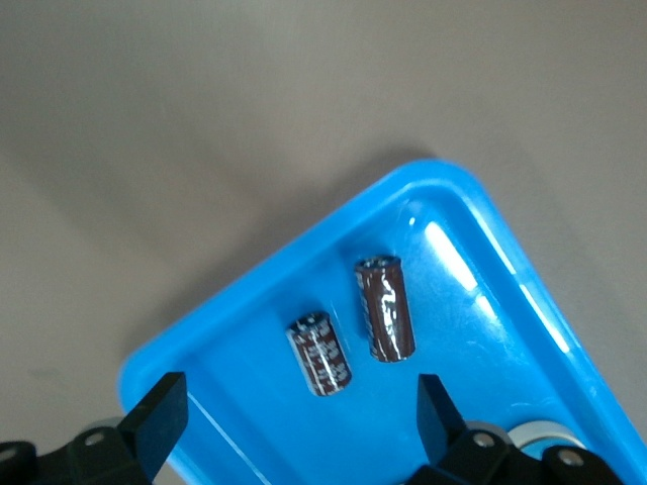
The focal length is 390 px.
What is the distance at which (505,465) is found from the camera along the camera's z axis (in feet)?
0.318

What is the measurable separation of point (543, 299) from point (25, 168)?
331mm

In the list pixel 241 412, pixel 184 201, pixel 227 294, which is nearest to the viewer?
pixel 227 294

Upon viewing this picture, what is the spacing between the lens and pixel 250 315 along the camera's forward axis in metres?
0.265

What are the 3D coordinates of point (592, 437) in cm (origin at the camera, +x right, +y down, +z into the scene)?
(18.2, 13.0, 26.6)

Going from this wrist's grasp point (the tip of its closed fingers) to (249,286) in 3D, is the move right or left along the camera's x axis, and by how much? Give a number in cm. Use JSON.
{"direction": "left", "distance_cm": 3.5}

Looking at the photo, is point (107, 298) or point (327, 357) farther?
point (107, 298)

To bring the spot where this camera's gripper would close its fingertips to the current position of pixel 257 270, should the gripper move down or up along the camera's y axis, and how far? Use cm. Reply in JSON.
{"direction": "up", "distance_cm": 4.9}

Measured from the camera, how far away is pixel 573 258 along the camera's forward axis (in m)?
0.254

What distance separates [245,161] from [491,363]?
214 millimetres

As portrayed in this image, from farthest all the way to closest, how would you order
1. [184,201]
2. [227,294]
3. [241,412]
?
[241,412], [184,201], [227,294]

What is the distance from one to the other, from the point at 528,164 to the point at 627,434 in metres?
0.177

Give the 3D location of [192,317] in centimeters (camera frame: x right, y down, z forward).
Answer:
(-7.9, 4.2, 23.1)

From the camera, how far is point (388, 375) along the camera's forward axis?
0.894 feet

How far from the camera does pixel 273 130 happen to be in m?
0.242

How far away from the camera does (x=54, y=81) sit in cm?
23.9

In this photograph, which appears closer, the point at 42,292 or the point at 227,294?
the point at 227,294

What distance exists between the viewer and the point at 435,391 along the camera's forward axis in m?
0.134

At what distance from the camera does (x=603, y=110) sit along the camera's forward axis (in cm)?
23.3

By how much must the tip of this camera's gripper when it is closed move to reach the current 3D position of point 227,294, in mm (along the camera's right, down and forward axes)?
(-47, -34, 64)

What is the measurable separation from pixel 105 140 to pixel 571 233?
0.303 m

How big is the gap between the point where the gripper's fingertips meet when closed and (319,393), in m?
0.087

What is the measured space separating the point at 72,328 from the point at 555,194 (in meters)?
0.338

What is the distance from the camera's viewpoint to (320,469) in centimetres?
29.0

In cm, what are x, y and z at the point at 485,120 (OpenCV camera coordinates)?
(9.7, -7.7, 23.7)

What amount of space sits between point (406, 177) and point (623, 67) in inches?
5.79
